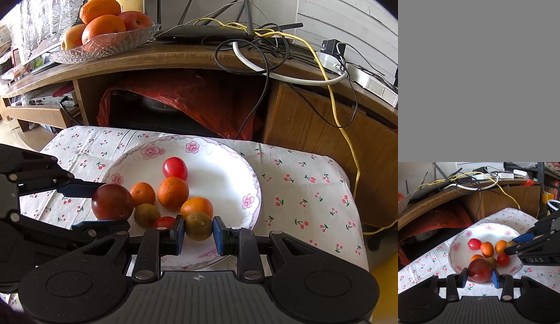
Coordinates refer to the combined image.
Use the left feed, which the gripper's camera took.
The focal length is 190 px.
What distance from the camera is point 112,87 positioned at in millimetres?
363

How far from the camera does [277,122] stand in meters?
0.268

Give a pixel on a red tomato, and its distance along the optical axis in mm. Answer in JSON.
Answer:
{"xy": [175, 168], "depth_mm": 220}

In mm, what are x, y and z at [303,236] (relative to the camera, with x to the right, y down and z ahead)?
(123, 72, 186)

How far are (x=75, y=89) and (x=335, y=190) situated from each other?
545 millimetres

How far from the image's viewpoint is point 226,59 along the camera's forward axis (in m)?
0.213

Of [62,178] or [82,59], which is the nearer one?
[62,178]

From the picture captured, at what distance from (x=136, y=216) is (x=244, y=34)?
0.385m

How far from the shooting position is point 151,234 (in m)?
0.093

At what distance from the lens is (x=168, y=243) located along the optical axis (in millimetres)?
98

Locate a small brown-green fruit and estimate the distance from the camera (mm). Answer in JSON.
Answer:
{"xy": [198, 226], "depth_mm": 142}

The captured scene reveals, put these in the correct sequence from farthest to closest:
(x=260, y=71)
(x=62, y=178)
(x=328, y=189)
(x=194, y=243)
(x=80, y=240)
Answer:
(x=328, y=189), (x=260, y=71), (x=194, y=243), (x=62, y=178), (x=80, y=240)

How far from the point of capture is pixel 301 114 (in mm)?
240

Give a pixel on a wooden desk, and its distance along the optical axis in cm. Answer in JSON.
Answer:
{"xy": [174, 57], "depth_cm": 22.8}

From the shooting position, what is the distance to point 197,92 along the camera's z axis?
340 millimetres

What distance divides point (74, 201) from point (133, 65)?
0.226 meters

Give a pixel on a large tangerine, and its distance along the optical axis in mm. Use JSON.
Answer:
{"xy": [174, 192], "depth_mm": 190}

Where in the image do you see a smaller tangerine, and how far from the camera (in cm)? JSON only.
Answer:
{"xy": [142, 193], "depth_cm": 19.3}

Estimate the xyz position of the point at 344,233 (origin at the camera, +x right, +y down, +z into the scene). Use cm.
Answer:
(18.8, 7.5, 17.8)

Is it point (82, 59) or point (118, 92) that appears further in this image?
point (118, 92)

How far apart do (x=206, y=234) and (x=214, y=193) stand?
3.37 inches

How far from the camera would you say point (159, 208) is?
0.207m

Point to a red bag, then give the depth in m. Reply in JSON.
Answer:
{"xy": [199, 100], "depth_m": 0.339}
